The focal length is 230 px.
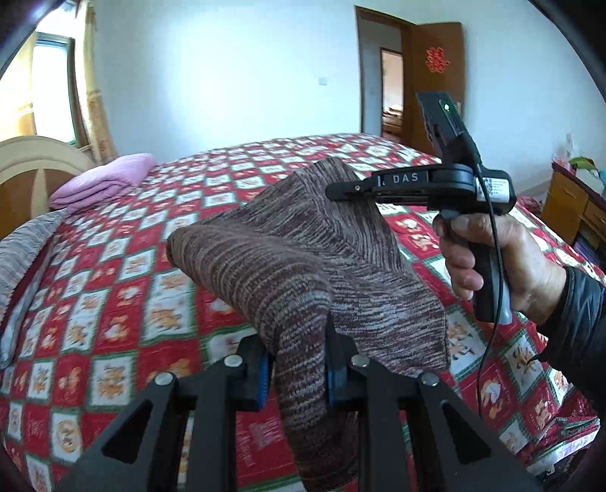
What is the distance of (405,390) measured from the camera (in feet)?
0.210

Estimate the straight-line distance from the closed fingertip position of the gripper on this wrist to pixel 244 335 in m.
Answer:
0.162

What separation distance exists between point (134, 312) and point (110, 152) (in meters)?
1.605

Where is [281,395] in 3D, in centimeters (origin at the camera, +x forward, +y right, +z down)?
(8.2, -0.6, 5.6)

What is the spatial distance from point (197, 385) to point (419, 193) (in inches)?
7.03

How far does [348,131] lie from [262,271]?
2581mm

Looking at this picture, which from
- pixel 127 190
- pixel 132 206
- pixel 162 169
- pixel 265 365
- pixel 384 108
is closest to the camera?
pixel 265 365

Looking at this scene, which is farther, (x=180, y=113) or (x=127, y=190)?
(x=180, y=113)

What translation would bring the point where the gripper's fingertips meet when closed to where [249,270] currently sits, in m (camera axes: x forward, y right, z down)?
(-0.025, -0.021, -0.029)

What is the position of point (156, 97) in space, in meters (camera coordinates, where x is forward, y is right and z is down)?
(1.374, -1.201, -1.384)

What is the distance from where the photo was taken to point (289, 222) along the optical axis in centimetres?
19.6

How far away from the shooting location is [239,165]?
82.9 cm

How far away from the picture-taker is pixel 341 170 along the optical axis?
0.230 meters

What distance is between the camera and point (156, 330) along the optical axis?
269 millimetres

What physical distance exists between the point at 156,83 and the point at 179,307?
212.7cm

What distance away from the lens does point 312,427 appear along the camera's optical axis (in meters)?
0.076

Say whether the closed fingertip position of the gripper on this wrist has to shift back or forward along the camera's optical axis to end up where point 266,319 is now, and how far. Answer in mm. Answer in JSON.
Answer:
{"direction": "back", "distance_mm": 38}

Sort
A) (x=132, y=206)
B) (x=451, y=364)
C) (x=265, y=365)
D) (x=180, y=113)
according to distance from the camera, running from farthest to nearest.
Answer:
(x=180, y=113) > (x=132, y=206) > (x=451, y=364) > (x=265, y=365)

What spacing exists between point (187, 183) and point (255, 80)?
161.4 centimetres

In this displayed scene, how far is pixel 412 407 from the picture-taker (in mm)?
61

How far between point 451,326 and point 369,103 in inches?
179.28

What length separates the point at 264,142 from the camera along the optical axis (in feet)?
4.056

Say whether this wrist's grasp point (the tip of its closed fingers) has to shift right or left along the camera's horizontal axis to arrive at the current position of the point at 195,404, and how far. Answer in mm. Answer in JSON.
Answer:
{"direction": "left", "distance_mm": 35}

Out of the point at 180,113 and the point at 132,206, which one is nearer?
the point at 132,206

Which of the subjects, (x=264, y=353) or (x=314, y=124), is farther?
(x=314, y=124)

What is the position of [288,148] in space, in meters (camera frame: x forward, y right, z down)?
(1.036, -0.038, -0.527)

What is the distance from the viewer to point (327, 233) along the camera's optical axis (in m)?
0.196
